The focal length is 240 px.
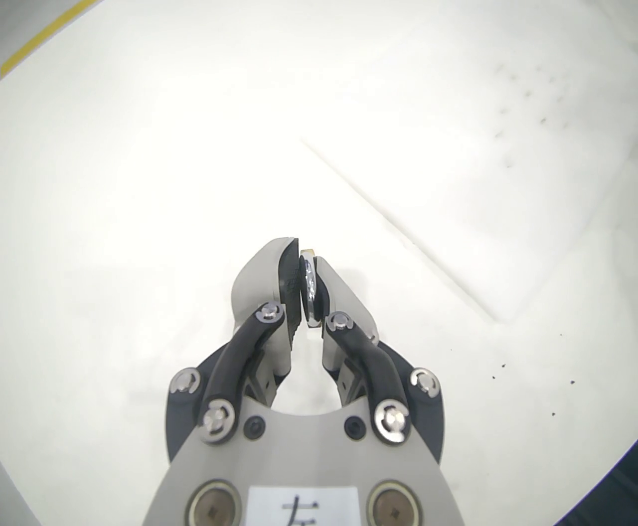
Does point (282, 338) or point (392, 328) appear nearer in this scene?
point (282, 338)

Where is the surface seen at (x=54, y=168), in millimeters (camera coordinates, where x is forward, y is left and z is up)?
(173, 203, 76)

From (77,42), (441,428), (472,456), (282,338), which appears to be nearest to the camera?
(441,428)

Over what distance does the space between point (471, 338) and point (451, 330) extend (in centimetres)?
1.6

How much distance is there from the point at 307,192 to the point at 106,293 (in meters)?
0.16

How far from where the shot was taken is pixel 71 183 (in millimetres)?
173

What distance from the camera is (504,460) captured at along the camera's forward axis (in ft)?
0.52

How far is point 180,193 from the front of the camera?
17.2 centimetres

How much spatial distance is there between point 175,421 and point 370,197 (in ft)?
0.53

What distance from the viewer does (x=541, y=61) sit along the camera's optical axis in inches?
6.85

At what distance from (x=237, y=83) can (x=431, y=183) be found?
16.4 cm

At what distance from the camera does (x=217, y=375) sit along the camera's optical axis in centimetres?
7.1

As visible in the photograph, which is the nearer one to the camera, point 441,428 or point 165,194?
point 441,428

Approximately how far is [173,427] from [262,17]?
271 millimetres

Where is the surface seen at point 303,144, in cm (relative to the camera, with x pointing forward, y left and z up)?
(17.3, 0.5, 8.7)

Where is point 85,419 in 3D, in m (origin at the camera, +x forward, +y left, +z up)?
(0.164, 0.168, -0.117)

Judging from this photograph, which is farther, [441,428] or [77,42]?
[77,42]

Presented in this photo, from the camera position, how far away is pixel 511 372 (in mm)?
162

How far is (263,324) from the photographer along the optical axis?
3.53 inches

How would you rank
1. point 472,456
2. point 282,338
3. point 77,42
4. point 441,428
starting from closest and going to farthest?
point 441,428 < point 282,338 < point 472,456 < point 77,42

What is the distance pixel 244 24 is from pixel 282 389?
0.28 m

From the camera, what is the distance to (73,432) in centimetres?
16.3

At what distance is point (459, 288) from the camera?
16.5 cm
